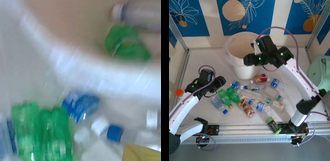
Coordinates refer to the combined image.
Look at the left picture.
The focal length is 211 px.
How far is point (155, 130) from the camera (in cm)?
33.5
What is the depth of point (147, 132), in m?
0.335
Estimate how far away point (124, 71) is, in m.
0.125
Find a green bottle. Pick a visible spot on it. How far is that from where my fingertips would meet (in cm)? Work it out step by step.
Where the fingertips would meet: at (60, 153), depth ≈ 9.4 cm
Green bottle: at (125, 43), depth ≈ 36.0 cm
Forward = object depth - fingertip depth = 36.0 - 9.4 = 26.6 cm
Right of the fingertips ≈ 11.7 cm
Down from the fingertips ≈ -9.5 cm
Total distance = sqrt(forward^2 + right^2 + down^2) = sqrt(26.6^2 + 11.7^2 + (-9.5)^2) = 30.6 cm
